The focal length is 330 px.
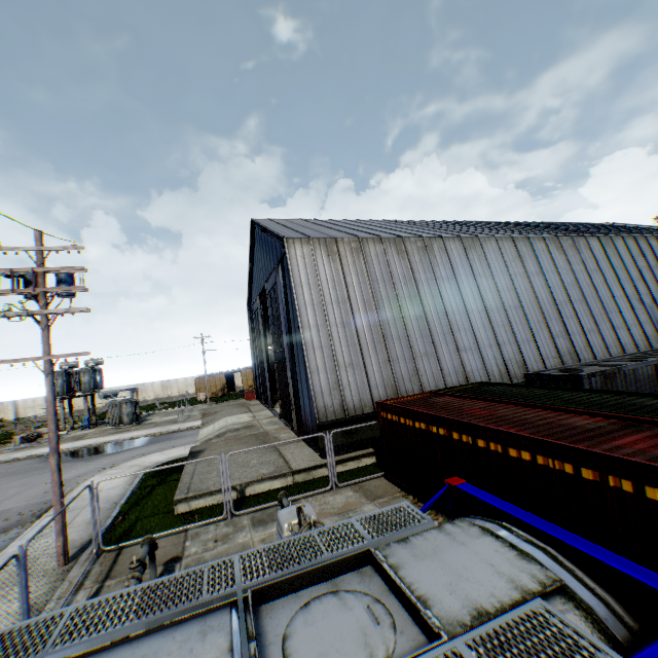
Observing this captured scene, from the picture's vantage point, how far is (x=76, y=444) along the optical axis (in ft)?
90.3

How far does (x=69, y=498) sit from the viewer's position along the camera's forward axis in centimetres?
1501

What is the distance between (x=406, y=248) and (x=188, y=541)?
1719 centimetres

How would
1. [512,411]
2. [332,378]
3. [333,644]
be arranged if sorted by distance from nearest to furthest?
1. [333,644]
2. [512,411]
3. [332,378]

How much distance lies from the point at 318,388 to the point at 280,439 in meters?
5.42

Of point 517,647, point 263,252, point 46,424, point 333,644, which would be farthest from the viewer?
point 46,424

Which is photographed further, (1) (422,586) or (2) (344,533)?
(2) (344,533)

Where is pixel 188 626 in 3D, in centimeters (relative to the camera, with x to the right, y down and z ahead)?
(-126, 266, 294)

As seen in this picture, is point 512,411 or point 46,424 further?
point 46,424

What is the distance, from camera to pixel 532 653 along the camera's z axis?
2.27 meters

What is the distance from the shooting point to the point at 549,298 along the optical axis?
21.8 meters

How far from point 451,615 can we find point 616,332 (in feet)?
89.1

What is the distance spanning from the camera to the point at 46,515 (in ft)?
43.7

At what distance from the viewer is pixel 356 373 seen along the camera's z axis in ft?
53.0

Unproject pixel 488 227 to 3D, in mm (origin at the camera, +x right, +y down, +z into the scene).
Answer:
(13568, -8595, 27922)

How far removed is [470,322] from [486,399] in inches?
368

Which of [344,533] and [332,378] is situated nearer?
[344,533]

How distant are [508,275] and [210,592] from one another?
2304 cm

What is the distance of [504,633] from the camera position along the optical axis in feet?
8.00

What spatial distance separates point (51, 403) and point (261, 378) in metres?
24.6

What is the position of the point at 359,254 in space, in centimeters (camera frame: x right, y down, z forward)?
(171, -420, 1853)

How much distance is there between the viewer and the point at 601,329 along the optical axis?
2225cm

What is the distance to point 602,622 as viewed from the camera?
266 centimetres
